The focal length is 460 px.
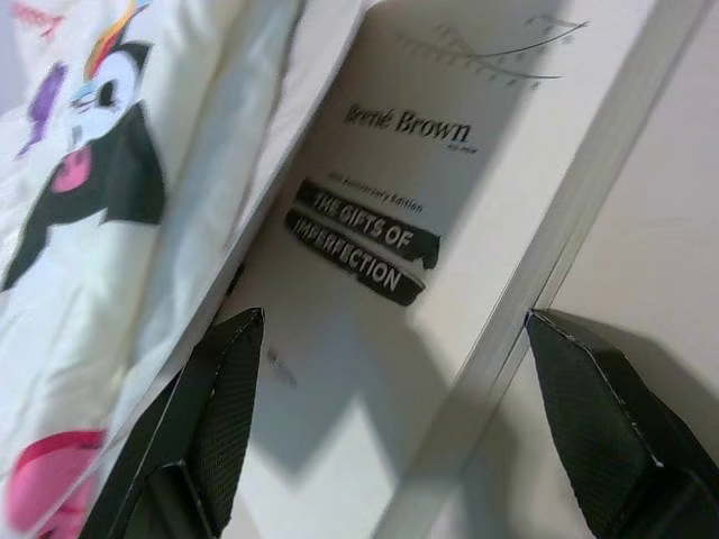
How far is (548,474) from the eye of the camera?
0.103 m

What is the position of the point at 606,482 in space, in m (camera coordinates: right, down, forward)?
(0.040, 0.034, 0.076)

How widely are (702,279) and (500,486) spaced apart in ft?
0.205

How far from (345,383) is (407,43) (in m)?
0.112

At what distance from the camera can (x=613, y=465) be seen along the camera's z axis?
7.4 cm

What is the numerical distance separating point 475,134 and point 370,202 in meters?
0.035

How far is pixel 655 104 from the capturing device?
0.346ft

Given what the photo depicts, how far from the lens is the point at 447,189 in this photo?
0.115m

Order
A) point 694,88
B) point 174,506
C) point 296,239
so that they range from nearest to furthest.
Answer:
point 174,506 < point 694,88 < point 296,239

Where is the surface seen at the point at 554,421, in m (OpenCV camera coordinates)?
(0.039, 0.030, 0.092)

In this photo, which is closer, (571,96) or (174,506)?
(174,506)

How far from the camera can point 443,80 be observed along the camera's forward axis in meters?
0.133

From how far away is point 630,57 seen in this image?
0.330 ft

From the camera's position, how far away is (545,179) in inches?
4.15

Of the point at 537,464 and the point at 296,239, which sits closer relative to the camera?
the point at 537,464

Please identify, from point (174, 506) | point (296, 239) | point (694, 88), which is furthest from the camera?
point (296, 239)

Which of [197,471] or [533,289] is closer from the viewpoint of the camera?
[197,471]

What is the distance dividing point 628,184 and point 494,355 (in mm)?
50

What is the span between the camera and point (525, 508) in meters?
0.103

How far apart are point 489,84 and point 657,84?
0.039 metres

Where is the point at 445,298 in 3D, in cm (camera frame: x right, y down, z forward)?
(2.1, 0.6, 11.0)

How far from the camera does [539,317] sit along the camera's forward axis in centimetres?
9.6

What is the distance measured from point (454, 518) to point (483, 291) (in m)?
0.054
